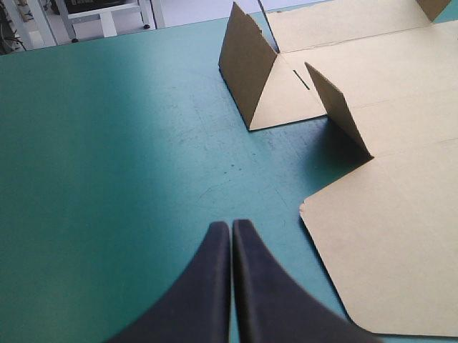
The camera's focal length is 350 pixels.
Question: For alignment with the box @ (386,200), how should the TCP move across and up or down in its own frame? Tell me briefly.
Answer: Move 15.7 centimeters right and 9.4 centimeters down.

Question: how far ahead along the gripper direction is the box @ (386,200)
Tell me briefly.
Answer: 20.7 centimeters in the pointing direction.

